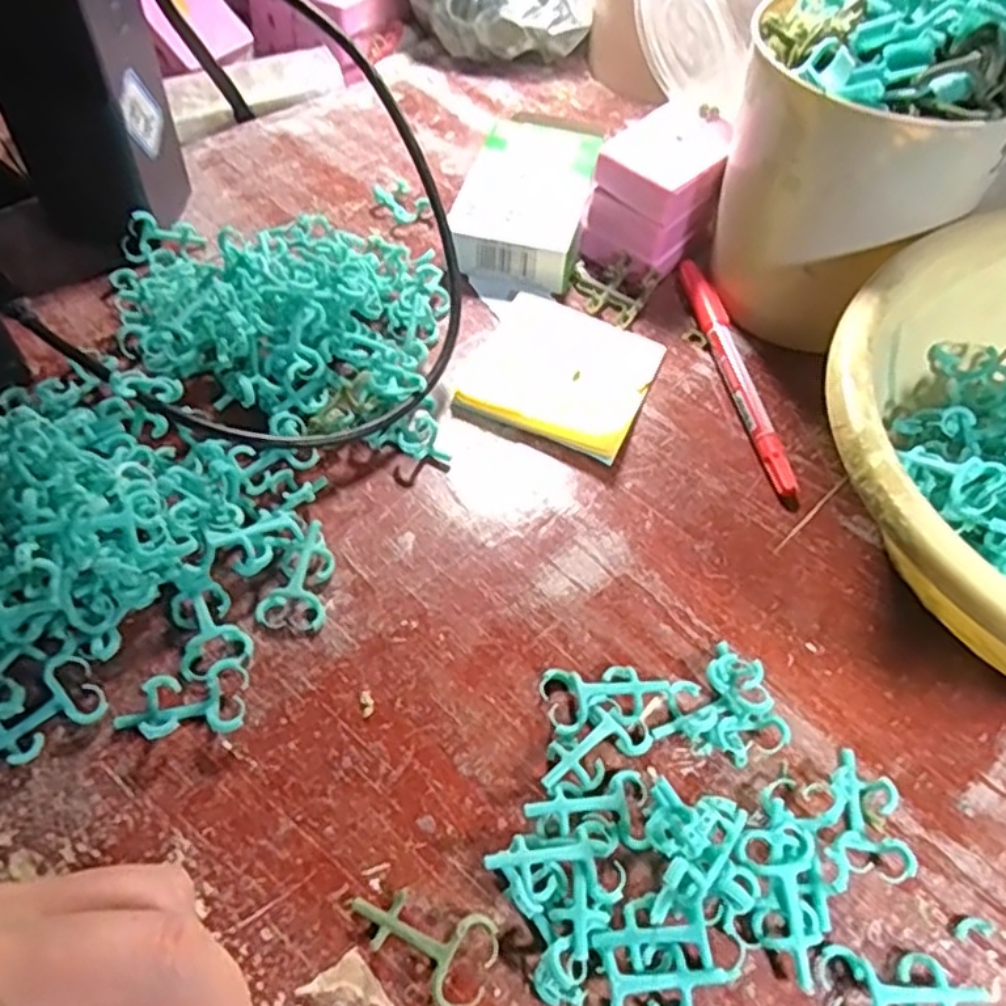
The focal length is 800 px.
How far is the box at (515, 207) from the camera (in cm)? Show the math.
Opposite edges: (549, 124), (505, 296)
Physical size across the view ≈ 9.0 cm
Size in the image = √((549 - 505)² + (296 - 124)²) = 178 px
Distance from the camera = focal length × physical size / size in the image = 800 × 9.0 / 178 = 40.4 cm
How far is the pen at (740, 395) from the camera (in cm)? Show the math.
Opposite edges: (685, 260), (797, 508)
Physical size across the view ≈ 12.3 cm
Size in the image = √((797 - 685)² + (508 - 260)²) = 272 px
Distance from the camera = focal length × physical size / size in the image = 800 × 12.3 / 272 = 36.2 cm
